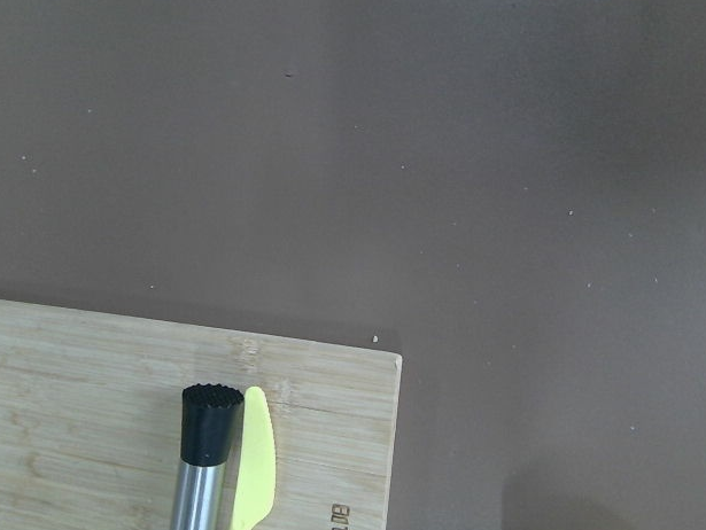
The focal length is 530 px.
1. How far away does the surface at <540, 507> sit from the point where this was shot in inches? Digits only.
11.4
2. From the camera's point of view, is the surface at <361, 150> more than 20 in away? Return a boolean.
False
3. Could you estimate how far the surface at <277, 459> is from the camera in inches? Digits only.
11.8
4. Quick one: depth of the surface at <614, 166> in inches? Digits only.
10.9
